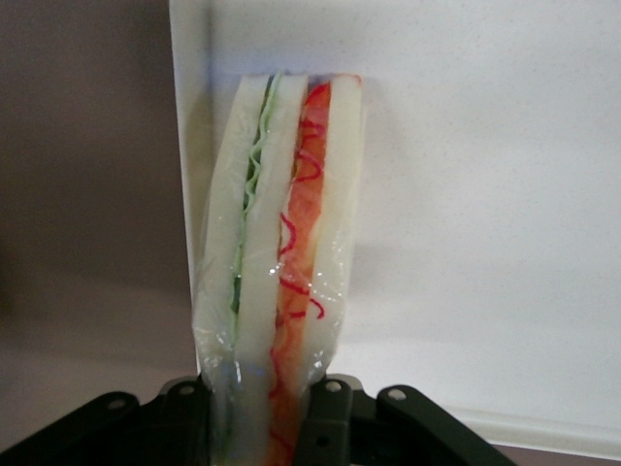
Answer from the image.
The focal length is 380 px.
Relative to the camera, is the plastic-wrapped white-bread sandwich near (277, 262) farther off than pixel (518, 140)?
nope
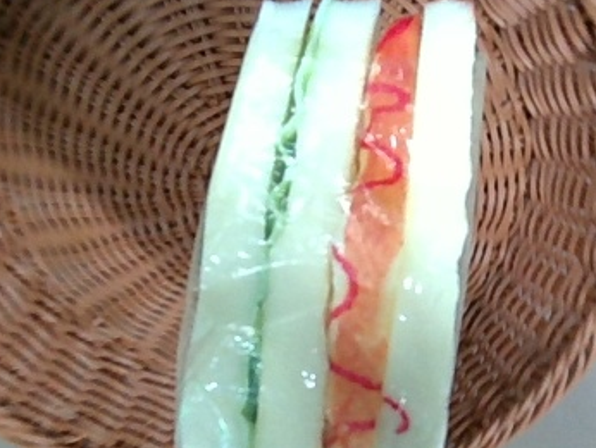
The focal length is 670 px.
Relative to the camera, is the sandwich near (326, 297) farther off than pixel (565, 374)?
nope
